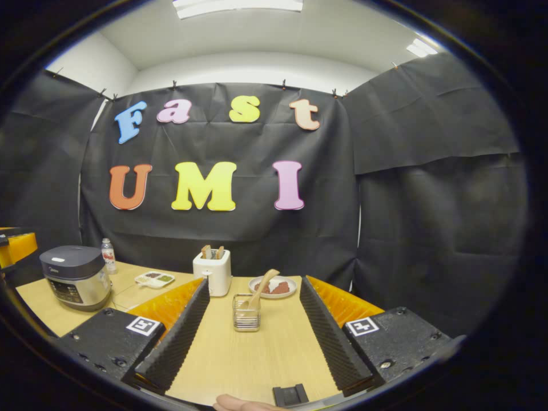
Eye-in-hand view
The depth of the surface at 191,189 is 0.925 m.
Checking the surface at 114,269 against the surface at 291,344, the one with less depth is the surface at 291,344.
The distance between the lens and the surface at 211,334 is 0.344 m.
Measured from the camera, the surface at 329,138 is 1.066 m away.
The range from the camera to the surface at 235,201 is 0.963 m.
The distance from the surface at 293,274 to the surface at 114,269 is 0.960 m.
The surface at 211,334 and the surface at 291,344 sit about 0.208 m from each other.
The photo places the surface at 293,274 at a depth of 0.997 m.
